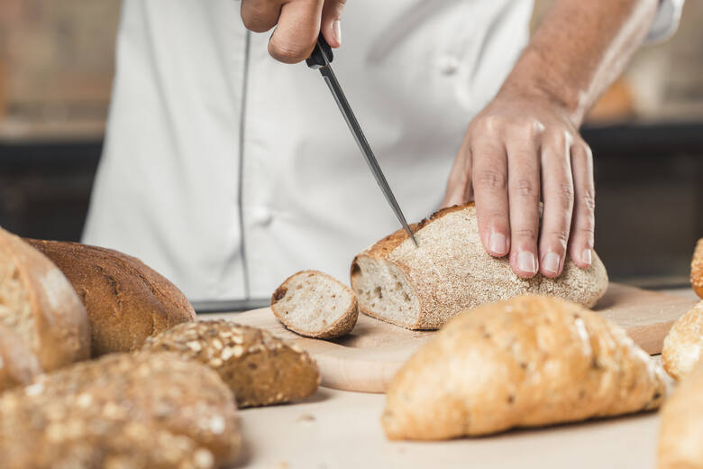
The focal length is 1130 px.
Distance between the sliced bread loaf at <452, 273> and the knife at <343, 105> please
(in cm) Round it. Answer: 15 cm
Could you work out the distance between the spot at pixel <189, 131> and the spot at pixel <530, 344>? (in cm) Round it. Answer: 59 cm
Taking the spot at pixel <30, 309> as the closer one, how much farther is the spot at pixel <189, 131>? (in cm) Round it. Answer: 51 cm
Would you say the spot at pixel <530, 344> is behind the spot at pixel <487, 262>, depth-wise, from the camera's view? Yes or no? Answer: no
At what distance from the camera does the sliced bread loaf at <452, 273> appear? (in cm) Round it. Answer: 84 cm
